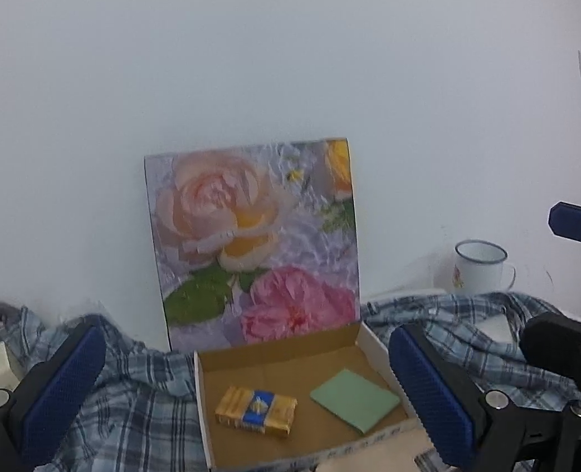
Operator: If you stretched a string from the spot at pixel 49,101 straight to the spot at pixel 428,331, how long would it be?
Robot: 63.7 centimeters
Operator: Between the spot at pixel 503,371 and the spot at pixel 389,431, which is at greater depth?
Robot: The spot at pixel 503,371
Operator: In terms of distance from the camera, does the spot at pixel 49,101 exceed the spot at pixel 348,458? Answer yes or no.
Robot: Yes
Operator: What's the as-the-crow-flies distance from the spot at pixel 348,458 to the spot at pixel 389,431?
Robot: 5.1 centimeters
